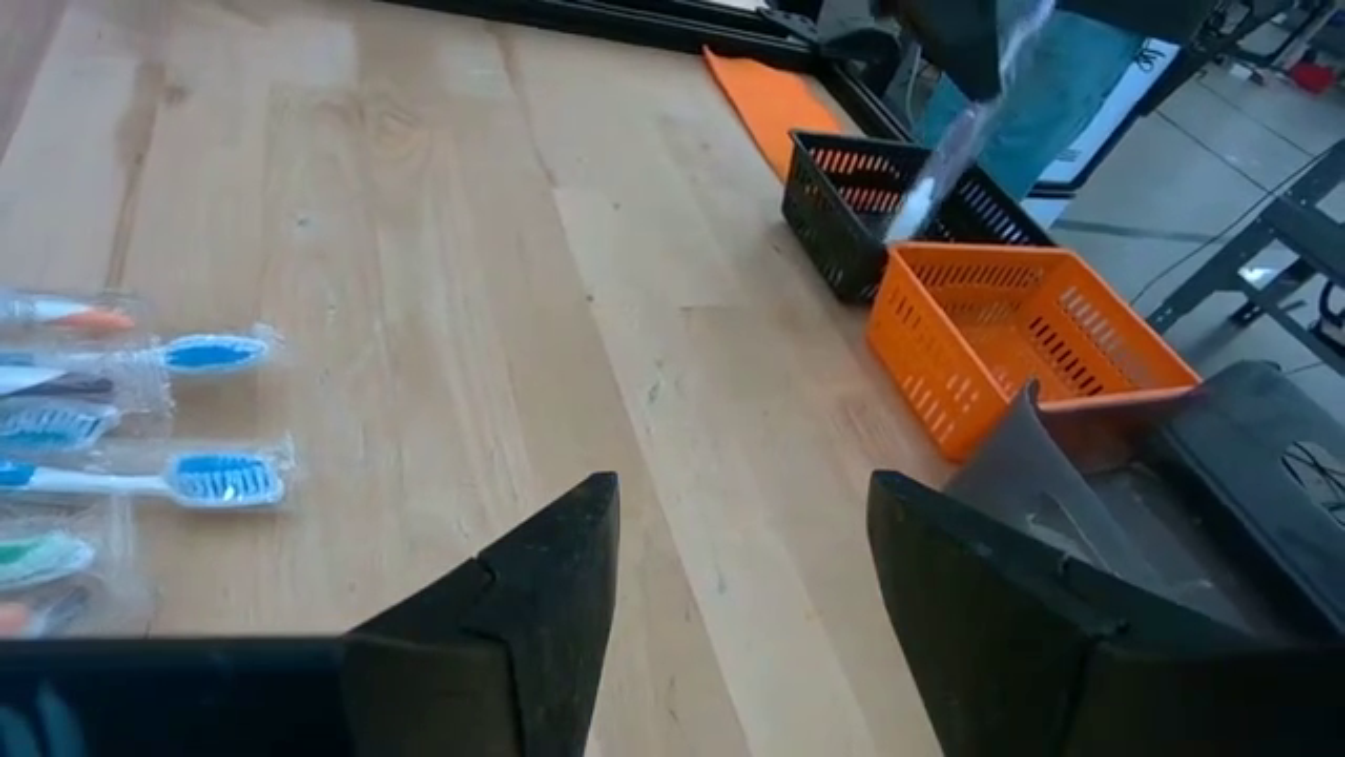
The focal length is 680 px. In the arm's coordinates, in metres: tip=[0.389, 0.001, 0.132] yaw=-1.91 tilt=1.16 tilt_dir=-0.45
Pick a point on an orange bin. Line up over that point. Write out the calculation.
Orange bin: at (997, 316)
Spot straight below the gripper: (593, 756)
Offset right in the image ≈ 0.229 m
Offset up in the image ≈ 0.265 m
Image right, in the arm's axes = (cos(yaw), sin(yaw)) = (cos(-1.91), sin(-1.91)) = (-0.333, -0.943)
Image up, in the arm's axes = (-sin(yaw), cos(yaw)) = (0.943, -0.333)
Move = offset right × image right + offset up × image up = 0.229 × (-0.333, -0.943) + 0.265 × (0.943, -0.333) = (0.174, -0.304) m
New position = tip + move = (0.389, 0.001) + (0.174, -0.304) = (0.563, -0.303) m
Distance to move = √(0.174² + (-0.304)²) = 0.350 m
Lined up already (within 0.02 m)? 0.350 ≥ 0.02, so no
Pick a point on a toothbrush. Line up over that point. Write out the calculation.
Toothbrush: at (232, 480)
Spot straight below the gripper: (593, 756)
Offset right in the image ≈ -0.122 m
Offset up in the image ≈ 0.059 m
Image right, in the arm's axes = (cos(yaw), sin(yaw)) = (cos(-1.91), sin(-1.91)) = (-0.333, -0.943)
Image up, in the arm's axes = (-sin(yaw), cos(yaw)) = (0.943, -0.333)
Move = offset right × image right + offset up × image up = -0.122 × (-0.333, -0.943) + 0.059 × (0.943, -0.333) = (0.096, 0.095) m
New position = tip + move = (0.389, 0.001) + (0.096, 0.095) = (0.485, 0.096) m
Distance to move = √(0.096² + 0.095²) = 0.135 m
Lined up already (within 0.02 m)? 0.135 ≥ 0.02, so no
